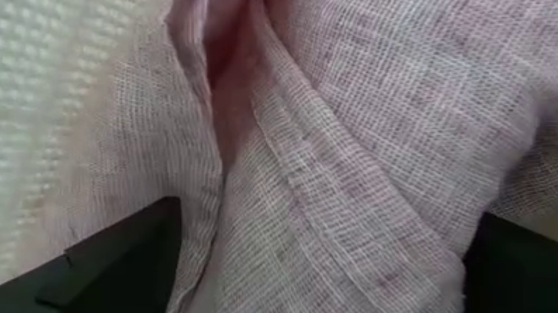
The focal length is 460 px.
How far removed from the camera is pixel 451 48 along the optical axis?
3.01 inches

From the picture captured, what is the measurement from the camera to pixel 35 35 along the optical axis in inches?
3.61

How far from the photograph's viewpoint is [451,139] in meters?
0.08

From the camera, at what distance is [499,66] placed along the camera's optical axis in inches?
2.94

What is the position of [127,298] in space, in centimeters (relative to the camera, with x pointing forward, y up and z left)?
(7.6, -2.3, 2.5)

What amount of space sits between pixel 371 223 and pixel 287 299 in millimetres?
23

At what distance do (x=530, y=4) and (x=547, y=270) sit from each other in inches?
1.65

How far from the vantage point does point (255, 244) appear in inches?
3.60

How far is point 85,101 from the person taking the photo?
104 millimetres

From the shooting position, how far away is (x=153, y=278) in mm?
87

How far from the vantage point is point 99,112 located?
10.6cm

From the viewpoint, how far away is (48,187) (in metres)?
0.11

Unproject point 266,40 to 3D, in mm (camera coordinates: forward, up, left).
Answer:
(93, 24, 3)

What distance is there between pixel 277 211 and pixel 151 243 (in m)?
0.02

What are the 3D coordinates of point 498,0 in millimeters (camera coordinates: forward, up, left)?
(73, 25, -36)

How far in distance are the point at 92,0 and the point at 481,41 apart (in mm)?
77

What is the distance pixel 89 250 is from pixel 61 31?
0.160 ft
